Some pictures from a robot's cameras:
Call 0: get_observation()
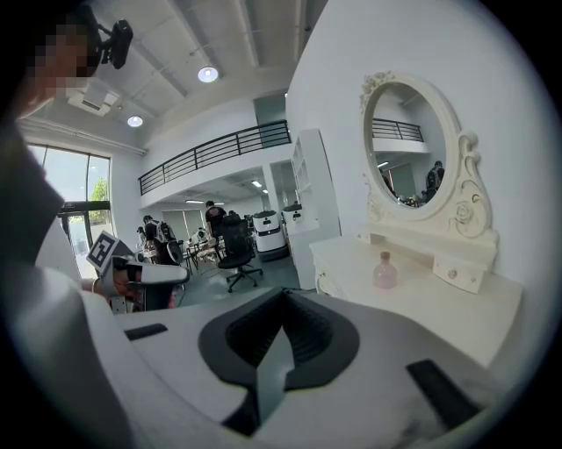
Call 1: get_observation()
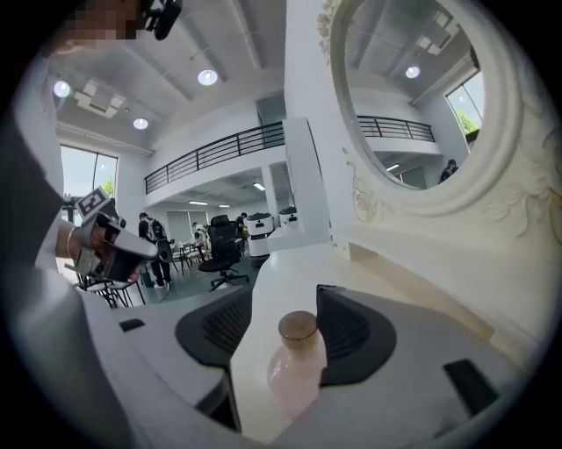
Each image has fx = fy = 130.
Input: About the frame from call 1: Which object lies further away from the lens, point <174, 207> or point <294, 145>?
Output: point <174, 207>
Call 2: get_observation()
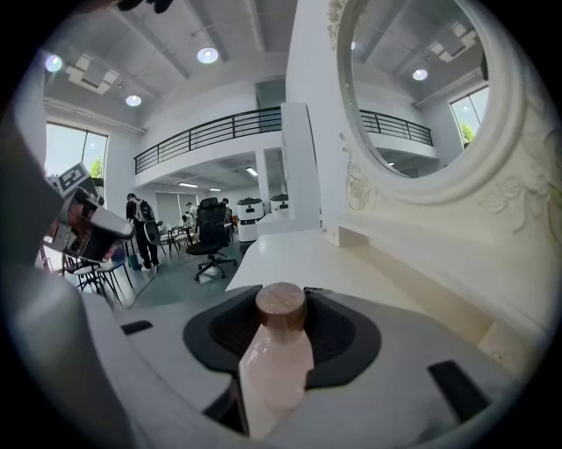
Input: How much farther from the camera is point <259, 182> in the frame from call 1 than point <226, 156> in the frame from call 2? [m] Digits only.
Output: 1.39
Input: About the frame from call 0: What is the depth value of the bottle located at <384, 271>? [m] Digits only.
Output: 0.33
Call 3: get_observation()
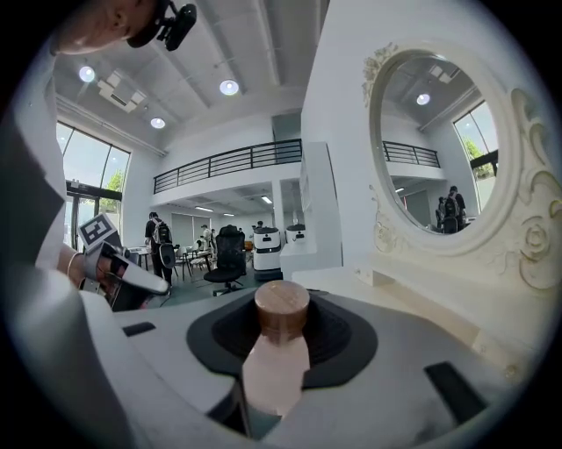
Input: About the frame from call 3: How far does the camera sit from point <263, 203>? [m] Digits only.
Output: 5.59
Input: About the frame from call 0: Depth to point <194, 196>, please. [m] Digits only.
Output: 4.75
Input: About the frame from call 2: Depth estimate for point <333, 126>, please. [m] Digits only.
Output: 0.58
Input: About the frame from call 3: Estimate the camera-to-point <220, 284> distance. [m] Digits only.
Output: 2.40
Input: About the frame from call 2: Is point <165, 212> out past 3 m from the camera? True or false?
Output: true
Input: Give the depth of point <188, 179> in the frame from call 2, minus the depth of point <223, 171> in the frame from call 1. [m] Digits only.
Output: 0.99
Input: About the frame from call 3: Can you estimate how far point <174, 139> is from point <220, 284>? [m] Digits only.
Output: 6.14
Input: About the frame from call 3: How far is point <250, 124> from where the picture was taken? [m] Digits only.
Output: 3.90
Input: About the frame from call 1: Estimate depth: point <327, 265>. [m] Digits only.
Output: 0.41
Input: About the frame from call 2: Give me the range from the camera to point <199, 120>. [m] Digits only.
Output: 3.15
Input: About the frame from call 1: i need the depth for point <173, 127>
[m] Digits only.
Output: 3.67
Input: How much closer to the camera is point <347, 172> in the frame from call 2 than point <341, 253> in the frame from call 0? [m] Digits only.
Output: 0.19
